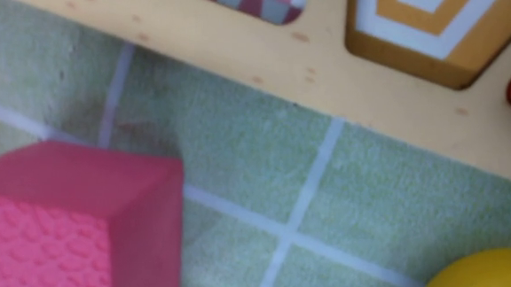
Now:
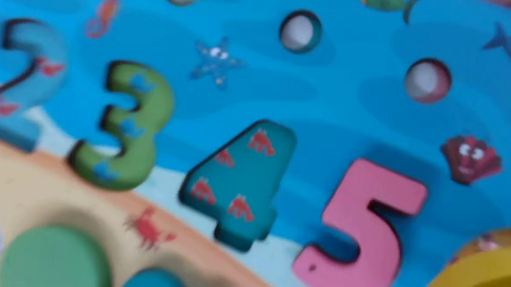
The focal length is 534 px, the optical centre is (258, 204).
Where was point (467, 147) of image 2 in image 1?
out of view
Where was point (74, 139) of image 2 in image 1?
out of view
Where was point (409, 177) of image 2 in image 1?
out of view
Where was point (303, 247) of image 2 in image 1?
out of view
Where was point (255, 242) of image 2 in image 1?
out of view
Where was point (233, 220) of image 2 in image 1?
out of view
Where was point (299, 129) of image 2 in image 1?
out of view
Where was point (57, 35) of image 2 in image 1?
out of view
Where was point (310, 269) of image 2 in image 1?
out of view
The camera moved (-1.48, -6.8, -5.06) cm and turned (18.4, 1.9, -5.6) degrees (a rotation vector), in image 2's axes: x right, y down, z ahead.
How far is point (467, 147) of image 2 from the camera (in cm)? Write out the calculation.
Match in image 1: out of view, so can't triangulate
Depth ≈ 15.7 cm
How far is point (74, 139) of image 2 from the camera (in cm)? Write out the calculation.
Match in image 1: out of view, so can't triangulate
Depth ≈ 17.7 cm
